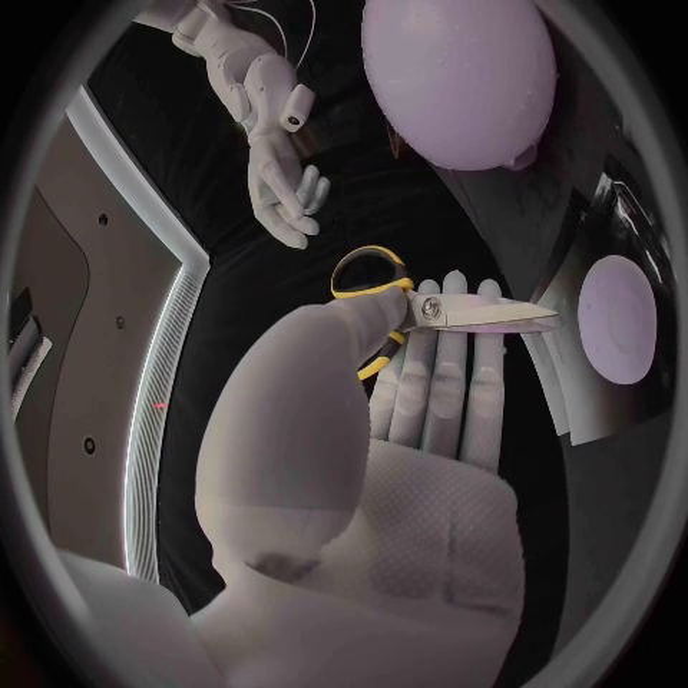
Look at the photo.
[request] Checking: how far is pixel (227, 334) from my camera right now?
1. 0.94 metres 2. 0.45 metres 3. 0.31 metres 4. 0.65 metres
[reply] 1
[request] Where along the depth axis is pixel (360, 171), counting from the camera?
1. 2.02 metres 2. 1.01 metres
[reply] 2
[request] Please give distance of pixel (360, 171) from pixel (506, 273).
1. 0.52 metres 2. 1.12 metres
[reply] 2
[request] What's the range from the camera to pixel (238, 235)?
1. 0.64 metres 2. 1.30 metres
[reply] 2
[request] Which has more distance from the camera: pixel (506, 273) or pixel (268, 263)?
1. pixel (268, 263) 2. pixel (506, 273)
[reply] 1
